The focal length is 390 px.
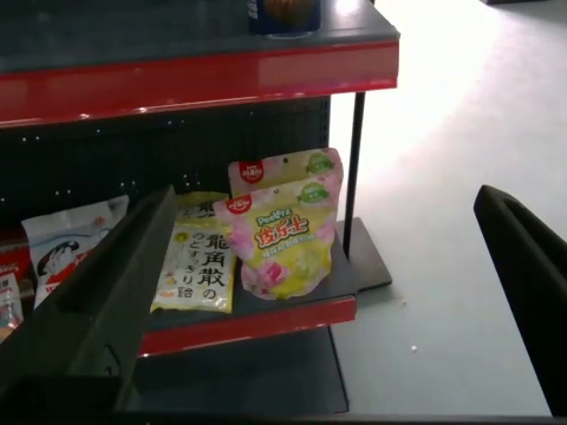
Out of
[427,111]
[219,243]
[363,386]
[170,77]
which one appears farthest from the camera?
[427,111]

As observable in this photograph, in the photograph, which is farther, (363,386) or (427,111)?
(427,111)

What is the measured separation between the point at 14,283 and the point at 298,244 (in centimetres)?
45.7

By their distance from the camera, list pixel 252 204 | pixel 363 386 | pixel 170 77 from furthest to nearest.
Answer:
pixel 363 386, pixel 252 204, pixel 170 77

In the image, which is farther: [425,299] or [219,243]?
[425,299]

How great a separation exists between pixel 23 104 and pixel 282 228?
0.342 meters

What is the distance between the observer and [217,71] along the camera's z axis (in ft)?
1.057

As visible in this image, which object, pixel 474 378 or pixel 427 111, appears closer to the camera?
pixel 474 378

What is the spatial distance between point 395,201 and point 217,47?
1238 mm

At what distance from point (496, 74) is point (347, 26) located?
2114mm

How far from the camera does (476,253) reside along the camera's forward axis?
1.295 metres

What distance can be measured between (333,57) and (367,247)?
101.6 cm

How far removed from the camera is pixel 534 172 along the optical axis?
157.1 cm

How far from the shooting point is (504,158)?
1624 millimetres

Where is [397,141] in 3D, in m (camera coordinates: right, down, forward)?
(0.503, -0.312, 1.692)

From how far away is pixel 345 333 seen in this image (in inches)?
43.52

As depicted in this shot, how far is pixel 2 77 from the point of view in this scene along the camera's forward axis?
305 millimetres

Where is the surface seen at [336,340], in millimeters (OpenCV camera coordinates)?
(150, 361, 1089)

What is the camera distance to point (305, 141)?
2.518ft

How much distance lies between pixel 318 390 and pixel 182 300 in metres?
0.465

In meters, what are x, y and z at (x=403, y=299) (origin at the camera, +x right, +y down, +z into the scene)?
(0.369, 0.267, 1.180)

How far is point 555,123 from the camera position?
179.1 cm

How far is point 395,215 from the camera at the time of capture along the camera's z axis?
1407mm
